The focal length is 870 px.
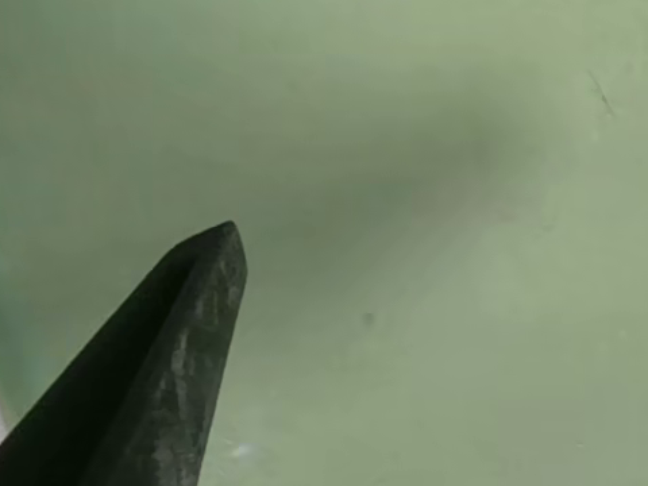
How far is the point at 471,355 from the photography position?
0.720ft

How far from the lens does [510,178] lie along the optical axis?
0.697 feet

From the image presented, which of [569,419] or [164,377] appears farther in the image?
[569,419]

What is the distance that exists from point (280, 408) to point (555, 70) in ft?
0.358

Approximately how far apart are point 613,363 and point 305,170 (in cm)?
9.2

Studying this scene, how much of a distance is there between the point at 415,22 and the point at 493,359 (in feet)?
0.281

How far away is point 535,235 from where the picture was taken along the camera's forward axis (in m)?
0.214

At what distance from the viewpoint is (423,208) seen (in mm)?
216

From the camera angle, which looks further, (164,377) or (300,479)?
(300,479)

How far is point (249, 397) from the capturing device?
227mm

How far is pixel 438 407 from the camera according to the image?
0.222 m

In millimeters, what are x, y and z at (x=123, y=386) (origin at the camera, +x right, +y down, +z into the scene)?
(-20, 15, 95)

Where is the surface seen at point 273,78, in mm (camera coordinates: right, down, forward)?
(-11, -39, 216)

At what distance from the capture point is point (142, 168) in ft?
0.730

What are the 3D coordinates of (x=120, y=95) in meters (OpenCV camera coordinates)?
(-0.046, -0.035, 0.221)

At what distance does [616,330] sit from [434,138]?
0.067 metres

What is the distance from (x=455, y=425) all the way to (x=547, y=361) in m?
0.029

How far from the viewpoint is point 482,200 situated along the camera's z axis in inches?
8.43

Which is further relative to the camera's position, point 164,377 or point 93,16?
point 93,16

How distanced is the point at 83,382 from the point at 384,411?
138 mm

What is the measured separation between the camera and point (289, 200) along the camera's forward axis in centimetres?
22.0
